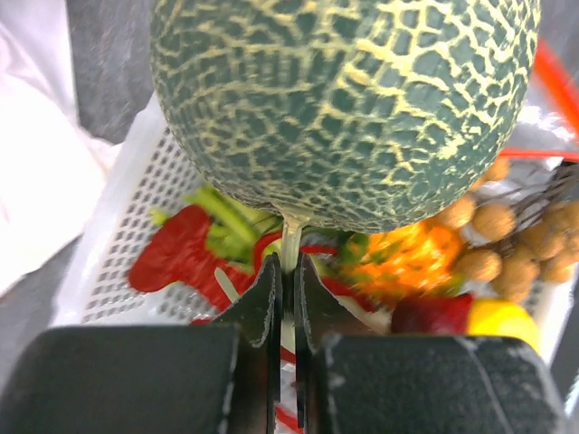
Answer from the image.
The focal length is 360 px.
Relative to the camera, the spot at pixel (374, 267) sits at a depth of 27 centimeters.
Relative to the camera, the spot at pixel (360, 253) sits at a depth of 27 centimeters.
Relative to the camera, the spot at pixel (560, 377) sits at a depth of 39 centimeters.
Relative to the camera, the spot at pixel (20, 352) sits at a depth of 32 centimeters.
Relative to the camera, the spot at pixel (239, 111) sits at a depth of 8 centimeters.
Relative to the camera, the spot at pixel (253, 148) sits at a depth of 8 centimeters.
